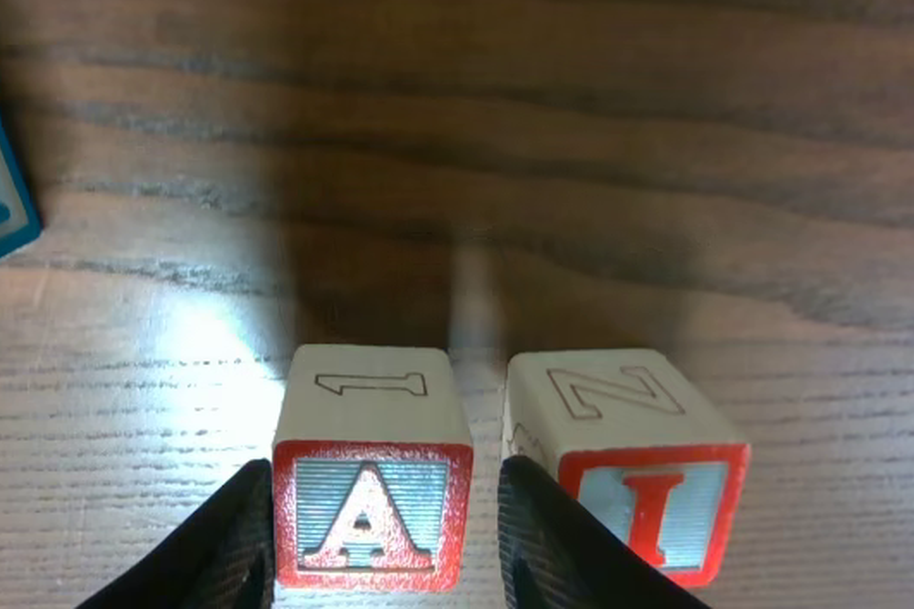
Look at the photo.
(1) What's the move from fingertips to the cube @ (374,436), per gripper axis?
Solution: About 0.0 inches left, 0.7 inches up and 0.2 inches back.
